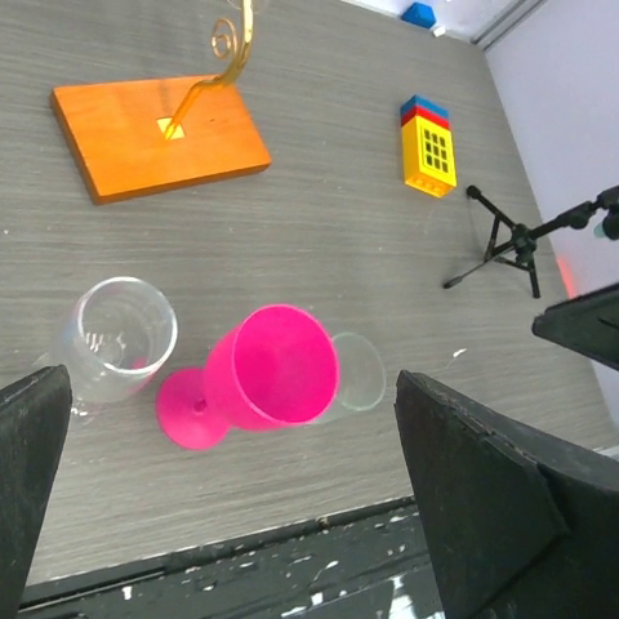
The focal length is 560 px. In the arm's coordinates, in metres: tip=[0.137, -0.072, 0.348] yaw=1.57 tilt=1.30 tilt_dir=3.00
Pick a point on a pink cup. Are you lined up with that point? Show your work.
Pink cup: at (288, 351)
Where the gripper would land if lowered straight down: (36, 485)
Gap right in the picture ≈ 0.153 m
Gap up in the picture ≈ 0.095 m
Picture right, in the arm's axes = (cos(yaw), sin(yaw)) = (cos(1.57), sin(1.57)) = (0.001, 1.000)
Picture up, in the arm's axes = (-sin(yaw), cos(yaw)) = (-1.000, 0.001)
Move = gap right * picture right + gap up * picture up = 0.153 * (0.001, 1.000) + 0.095 * (-1.000, 0.001) = (-0.095, 0.153) m
Target = tip + move = (0.137, -0.072) + (-0.095, 0.153) = (0.042, 0.081) m
Distance to move = sqrt((-0.095)^2 + 0.153^2) = 0.180 m
Lined up (within 0.02 m)? 0.180 >= 0.02, so no
